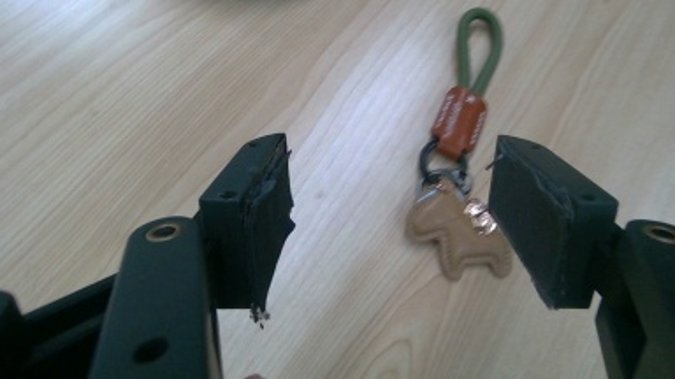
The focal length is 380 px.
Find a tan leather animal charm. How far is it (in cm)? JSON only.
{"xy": [450, 221], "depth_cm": 18.7}
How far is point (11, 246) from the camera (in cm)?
18.6
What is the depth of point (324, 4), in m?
0.249
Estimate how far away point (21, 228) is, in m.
0.190
